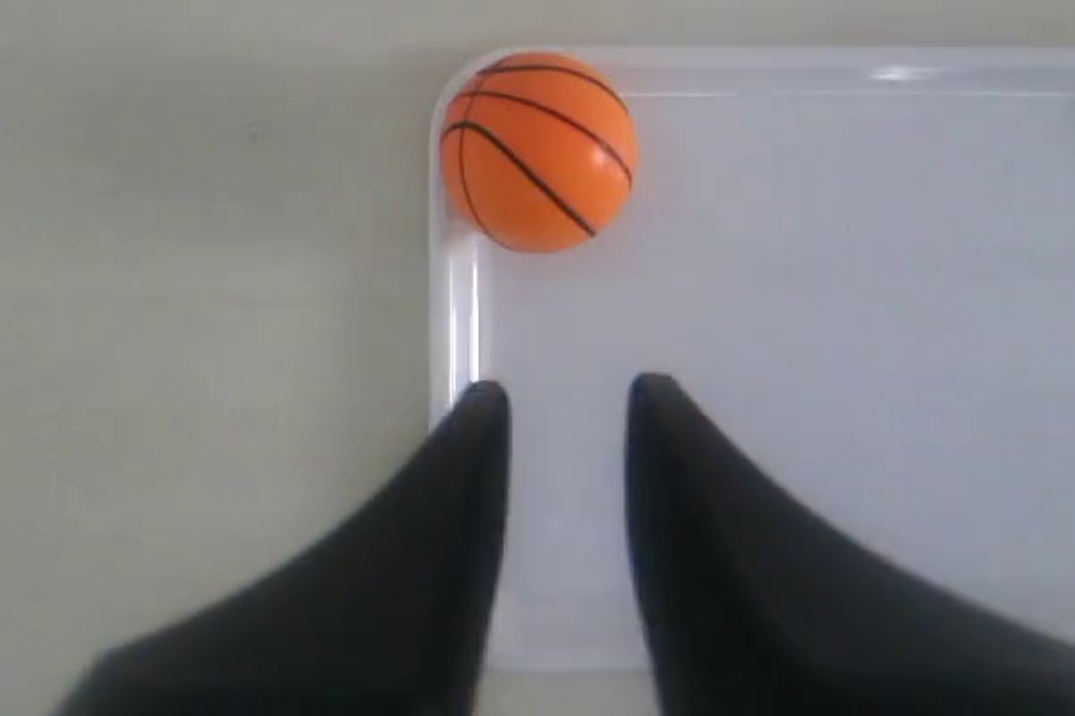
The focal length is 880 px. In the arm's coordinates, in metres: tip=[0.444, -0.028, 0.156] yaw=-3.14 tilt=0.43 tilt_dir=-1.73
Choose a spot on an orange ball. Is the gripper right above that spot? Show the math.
Orange ball: at (538, 152)
Spot straight below the gripper: (532, 376)
Offset right in the picture ≈ -0.002 m
Offset up in the picture ≈ 0.065 m
Picture right, in the arm's axes = (cos(yaw), sin(yaw)) = (cos(-3.14), sin(-3.14)) = (-1.000, -0.002)
Picture up, in the arm's axes = (-sin(yaw), cos(yaw)) = (0.002, -1.000)
Move = offset right * picture right + offset up * picture up = -0.002 * (-1.000, -0.002) + 0.065 * (0.002, -1.000) = (0.002, -0.065) m
Goal = tip + move = (0.444, -0.028) + (0.002, -0.065) = (0.446, -0.093) m
Length of the move = sqrt(0.002^2 + (-0.065)^2) = 0.065 m
Lined up (within 0.02 m)? 0.065 >= 0.02, so no
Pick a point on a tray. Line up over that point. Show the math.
Tray: at (893, 306)
Spot straight below the gripper: (532, 376)
Offset right in the picture ≈ 0.123 m
Offset up in the picture ≈ 0.024 m
Picture right, in the arm's axes = (cos(yaw), sin(yaw)) = (cos(-3.14), sin(-3.14)) = (-1.000, -0.002)
Picture up, in the arm's axes = (-sin(yaw), cos(yaw)) = (0.002, -1.000)
Move = offset right * picture right + offset up * picture up = 0.123 * (-1.000, -0.002) + 0.024 * (0.002, -1.000) = (-0.123, -0.024) m
Goal = tip + move = (0.444, -0.028) + (-0.123, -0.024) = (0.321, -0.052) m
Length of the move = sqrt((-0.123)^2 + (-0.024)^2) = 0.125 m
Already lined up (within 0.02 m)? 0.125 >= 0.02, so no
